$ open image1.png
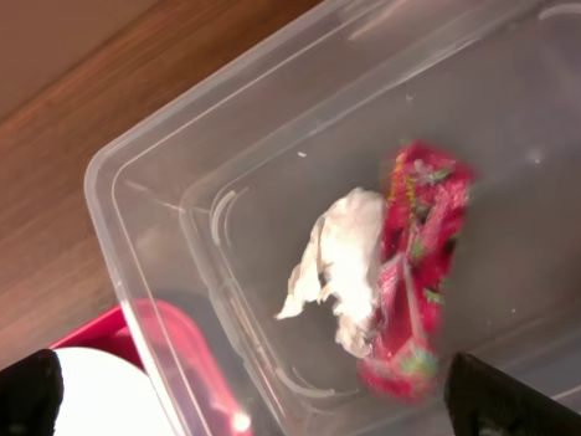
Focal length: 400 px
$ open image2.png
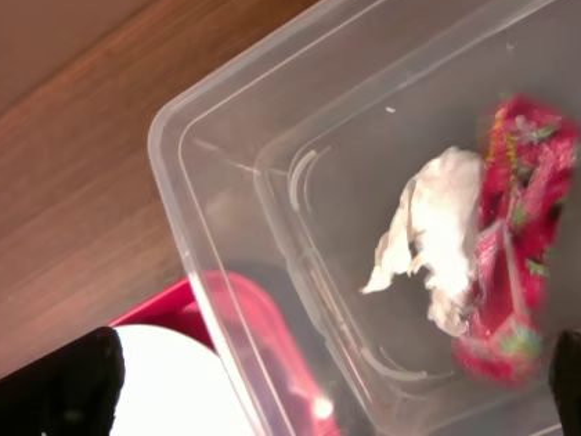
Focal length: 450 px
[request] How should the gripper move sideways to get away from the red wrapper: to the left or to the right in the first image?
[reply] Left
